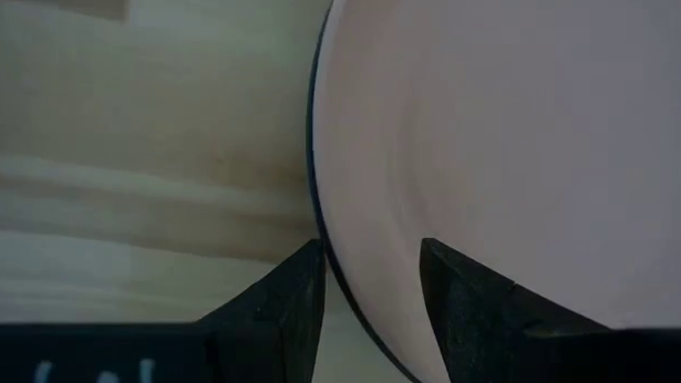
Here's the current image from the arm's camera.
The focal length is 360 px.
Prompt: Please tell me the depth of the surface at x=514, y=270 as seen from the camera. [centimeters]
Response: 14.0 cm

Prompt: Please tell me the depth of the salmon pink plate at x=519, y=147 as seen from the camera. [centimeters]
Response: 13.8 cm

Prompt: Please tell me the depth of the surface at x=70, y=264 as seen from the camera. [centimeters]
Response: 11.3 cm

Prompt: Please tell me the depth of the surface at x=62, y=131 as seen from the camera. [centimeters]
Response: 11.0 cm

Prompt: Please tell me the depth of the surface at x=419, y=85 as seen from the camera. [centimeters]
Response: 12.8 cm

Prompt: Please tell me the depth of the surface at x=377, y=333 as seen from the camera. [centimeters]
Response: 12.0 cm

